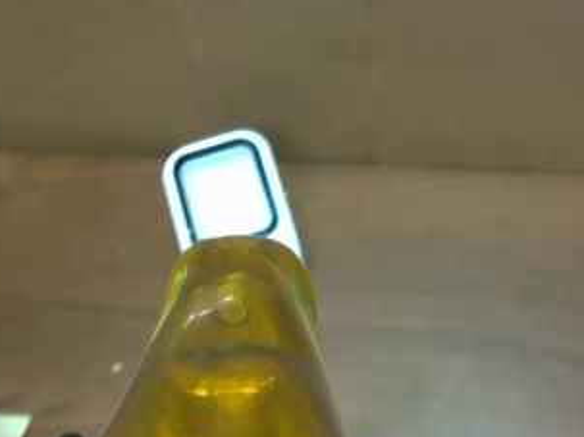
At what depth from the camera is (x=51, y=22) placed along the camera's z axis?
50.7 cm

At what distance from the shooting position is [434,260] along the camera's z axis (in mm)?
523

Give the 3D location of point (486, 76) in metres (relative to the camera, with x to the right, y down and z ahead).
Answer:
(0.141, -0.104, 0.473)

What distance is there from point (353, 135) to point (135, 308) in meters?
0.243

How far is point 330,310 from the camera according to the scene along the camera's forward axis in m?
0.511

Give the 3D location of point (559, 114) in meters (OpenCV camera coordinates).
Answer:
(0.202, -0.078, 0.493)

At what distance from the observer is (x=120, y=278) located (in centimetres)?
55.5

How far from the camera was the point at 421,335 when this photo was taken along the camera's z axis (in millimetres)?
489

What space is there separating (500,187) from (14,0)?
0.432 metres

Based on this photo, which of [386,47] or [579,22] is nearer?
[579,22]

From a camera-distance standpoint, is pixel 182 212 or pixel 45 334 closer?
pixel 182 212

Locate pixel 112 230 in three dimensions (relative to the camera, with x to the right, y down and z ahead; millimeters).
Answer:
(-172, 11, 586)

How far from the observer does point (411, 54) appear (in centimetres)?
46.9

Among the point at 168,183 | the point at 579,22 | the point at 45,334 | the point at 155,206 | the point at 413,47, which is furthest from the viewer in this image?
the point at 155,206

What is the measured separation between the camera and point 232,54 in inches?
19.71

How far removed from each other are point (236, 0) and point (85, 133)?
25.5 cm

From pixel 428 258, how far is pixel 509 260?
6.3 centimetres

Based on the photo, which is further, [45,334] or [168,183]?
[45,334]

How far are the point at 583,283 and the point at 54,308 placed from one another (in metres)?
0.441

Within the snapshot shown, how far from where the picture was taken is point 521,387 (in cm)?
45.9

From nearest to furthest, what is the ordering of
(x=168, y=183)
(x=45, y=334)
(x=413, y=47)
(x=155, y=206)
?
(x=413, y=47), (x=168, y=183), (x=45, y=334), (x=155, y=206)

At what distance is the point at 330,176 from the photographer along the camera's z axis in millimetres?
584

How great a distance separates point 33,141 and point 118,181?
0.127 metres
